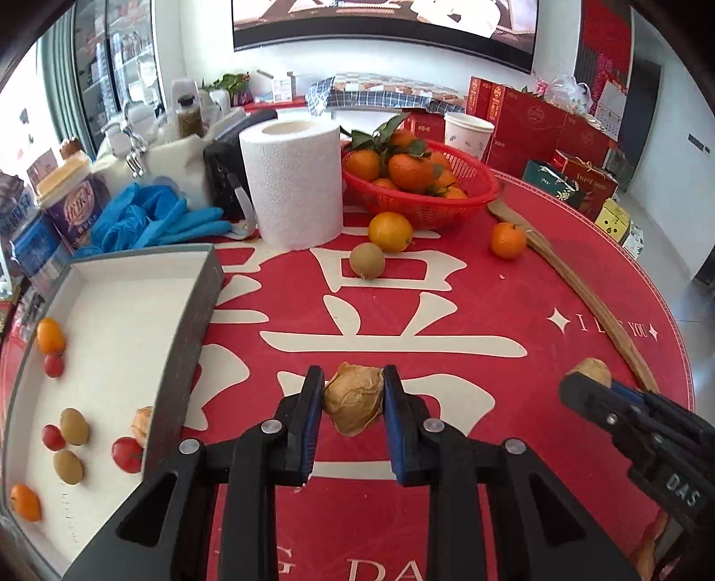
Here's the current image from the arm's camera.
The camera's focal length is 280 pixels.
Determine the 3D coordinates of the paper towel roll in the camera frame, defined as x right, y forward, z up, and express them in cm. -> (-4.1, 18.5, 8.9)
If the camera's axes are x right, y forward, z up, what are the coordinates of the mandarin relative to the camera, in cm? -> (14.1, 21.3, 5.8)
What are the camera-frame x, y, z coordinates of the kiwi, in cm? The axes are x right, y forward, z up. -> (1.2, 19.8, 3.2)
